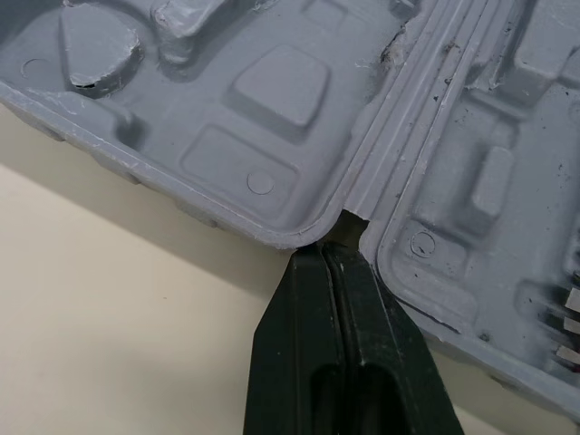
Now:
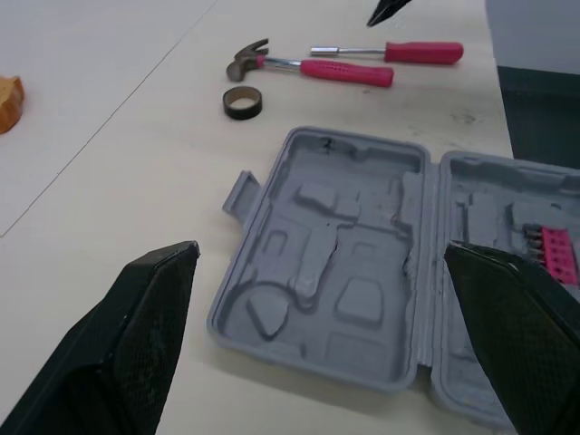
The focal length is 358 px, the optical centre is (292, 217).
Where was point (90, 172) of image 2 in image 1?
out of view
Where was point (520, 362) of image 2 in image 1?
on the gripper
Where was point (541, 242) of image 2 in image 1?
out of view
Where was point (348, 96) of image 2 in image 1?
out of view
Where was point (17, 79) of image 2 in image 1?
out of view
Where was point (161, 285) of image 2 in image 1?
on the gripper
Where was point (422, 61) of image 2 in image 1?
out of view
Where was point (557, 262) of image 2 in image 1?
out of view
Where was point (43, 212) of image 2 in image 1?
out of view
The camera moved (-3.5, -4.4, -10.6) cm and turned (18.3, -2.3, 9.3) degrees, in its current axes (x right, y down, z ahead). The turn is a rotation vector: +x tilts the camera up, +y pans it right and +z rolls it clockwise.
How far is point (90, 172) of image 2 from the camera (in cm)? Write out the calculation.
In image 1: out of view, so can't triangulate
Depth by eye: about 32.7 cm
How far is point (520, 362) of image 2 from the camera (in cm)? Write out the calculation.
In image 1: it moves with the camera, so can't triangulate
Depth by eye: about 7.0 cm
